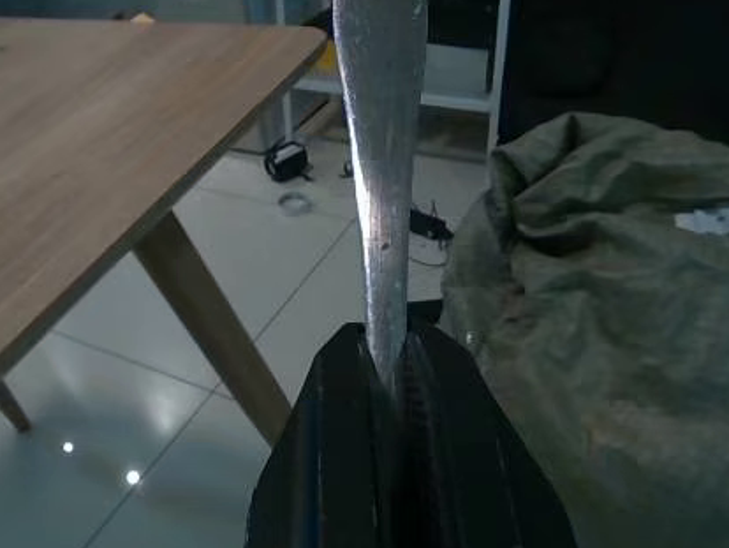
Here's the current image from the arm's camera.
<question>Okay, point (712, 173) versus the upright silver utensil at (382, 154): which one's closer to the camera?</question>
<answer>the upright silver utensil at (382, 154)</answer>
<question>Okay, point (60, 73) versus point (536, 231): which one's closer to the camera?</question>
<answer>point (60, 73)</answer>
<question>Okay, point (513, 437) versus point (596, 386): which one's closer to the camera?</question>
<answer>point (513, 437)</answer>
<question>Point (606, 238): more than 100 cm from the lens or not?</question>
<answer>no</answer>
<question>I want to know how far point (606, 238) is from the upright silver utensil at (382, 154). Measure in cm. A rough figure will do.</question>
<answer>67 cm</answer>
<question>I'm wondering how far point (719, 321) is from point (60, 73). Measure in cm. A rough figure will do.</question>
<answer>58 cm</answer>
